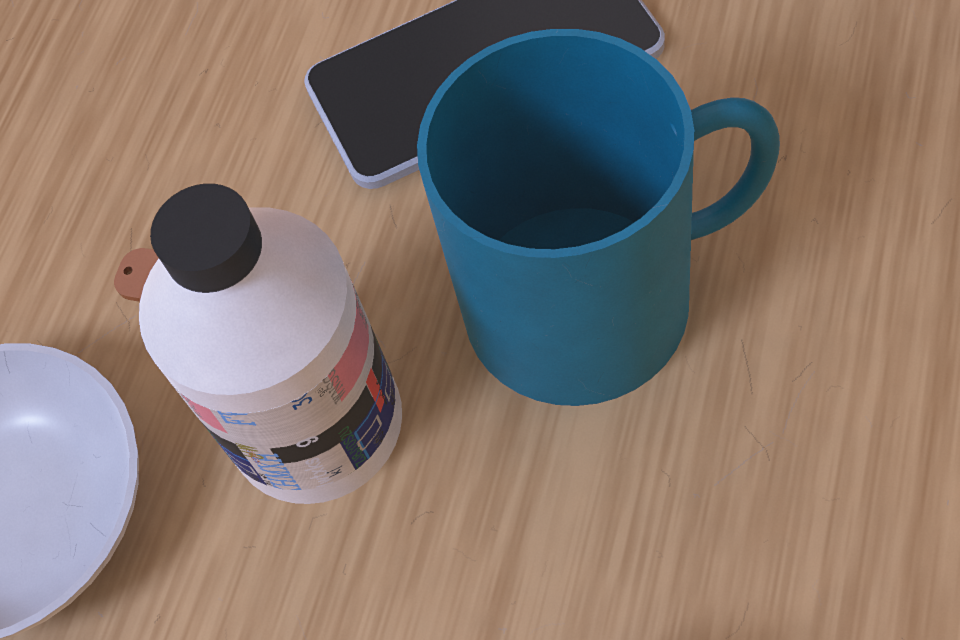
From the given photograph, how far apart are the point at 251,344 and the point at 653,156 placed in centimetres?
16.5

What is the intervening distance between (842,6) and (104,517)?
371 millimetres

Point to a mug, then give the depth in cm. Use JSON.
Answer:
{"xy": [575, 180], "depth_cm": 51.9}

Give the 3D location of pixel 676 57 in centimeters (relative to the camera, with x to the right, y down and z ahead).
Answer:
(8.5, -11.3, 57.1)

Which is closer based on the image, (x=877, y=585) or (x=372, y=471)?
(x=877, y=585)

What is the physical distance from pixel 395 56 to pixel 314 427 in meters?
0.20

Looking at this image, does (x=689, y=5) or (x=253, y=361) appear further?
(x=689, y=5)

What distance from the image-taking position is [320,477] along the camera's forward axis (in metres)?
0.48

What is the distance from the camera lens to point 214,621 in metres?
0.48

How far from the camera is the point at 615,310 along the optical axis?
0.44m

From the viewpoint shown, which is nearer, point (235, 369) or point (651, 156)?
point (235, 369)

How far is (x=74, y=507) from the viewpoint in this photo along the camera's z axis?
0.50m

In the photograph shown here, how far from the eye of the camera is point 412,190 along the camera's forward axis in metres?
0.56

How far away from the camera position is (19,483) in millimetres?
511

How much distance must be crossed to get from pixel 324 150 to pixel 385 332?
9.5 cm

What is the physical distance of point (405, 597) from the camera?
1.559ft

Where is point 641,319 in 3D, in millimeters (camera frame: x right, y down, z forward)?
(56, 0, 455)

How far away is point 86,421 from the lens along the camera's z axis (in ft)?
1.68
